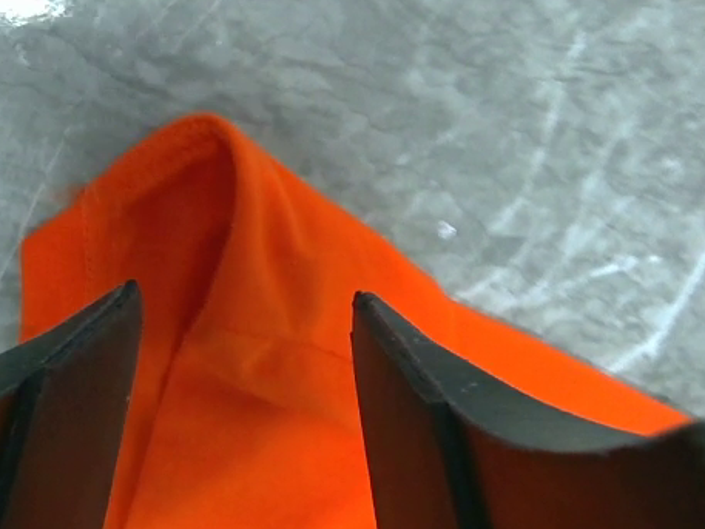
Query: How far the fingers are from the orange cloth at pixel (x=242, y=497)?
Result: 10.9 centimetres
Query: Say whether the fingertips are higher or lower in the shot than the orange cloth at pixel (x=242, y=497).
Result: higher
